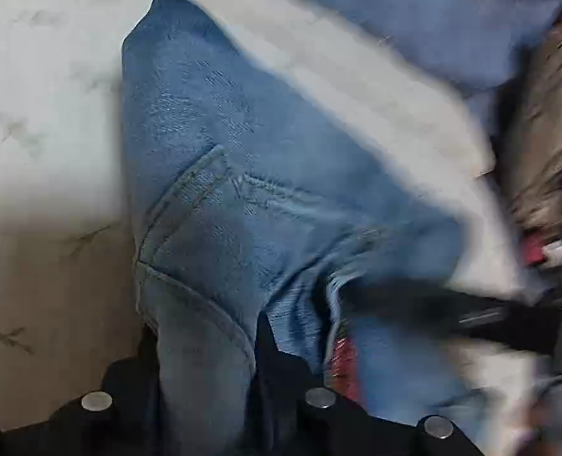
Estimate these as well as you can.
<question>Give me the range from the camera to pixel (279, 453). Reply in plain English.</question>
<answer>From where the picture was taken, pixel (279, 453) is about 7.0 centimeters away.</answer>
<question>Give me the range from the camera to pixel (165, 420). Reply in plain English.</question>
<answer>From where the picture was taken, pixel (165, 420) is about 7.9 centimeters away.</answer>
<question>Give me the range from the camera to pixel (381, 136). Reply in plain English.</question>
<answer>From where the picture was taken, pixel (381, 136) is about 31.1 centimeters away.</answer>
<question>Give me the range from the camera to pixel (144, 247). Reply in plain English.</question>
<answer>From where the picture was taken, pixel (144, 247) is about 10.2 centimeters away.</answer>
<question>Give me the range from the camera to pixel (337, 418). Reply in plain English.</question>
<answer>From where the picture was taken, pixel (337, 418) is about 7.4 centimeters away.</answer>
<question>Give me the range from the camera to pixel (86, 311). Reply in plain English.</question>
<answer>From where the picture was taken, pixel (86, 311) is about 12.0 centimeters away.</answer>
